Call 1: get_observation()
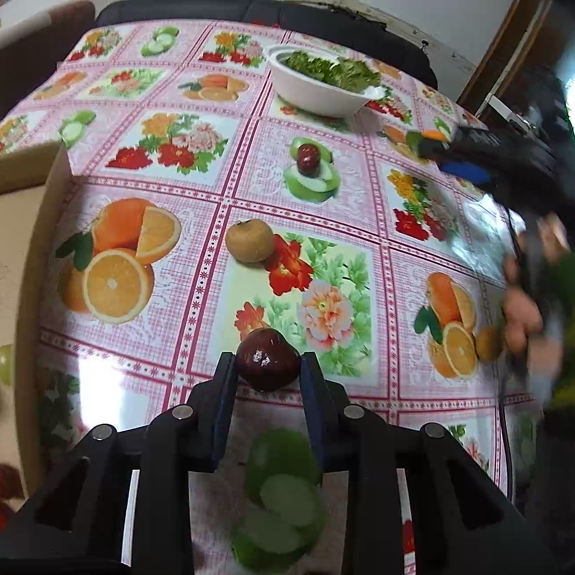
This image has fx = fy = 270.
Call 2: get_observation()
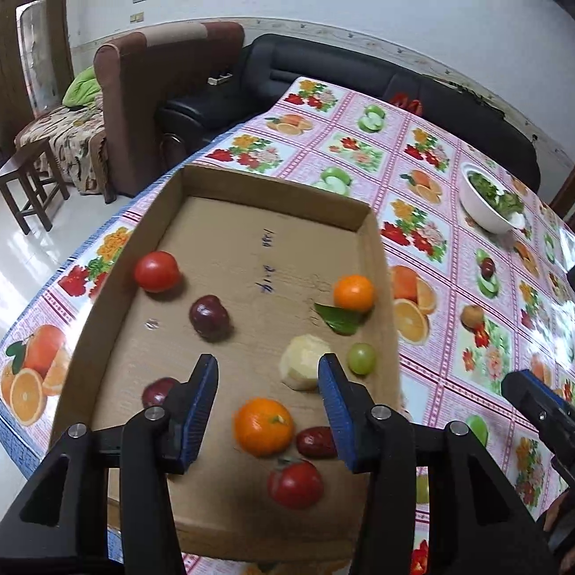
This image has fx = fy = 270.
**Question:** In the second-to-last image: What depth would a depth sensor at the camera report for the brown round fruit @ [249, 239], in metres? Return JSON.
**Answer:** {"value_m": 0.146}

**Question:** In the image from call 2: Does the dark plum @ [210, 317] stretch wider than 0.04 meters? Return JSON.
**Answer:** {"value": false}

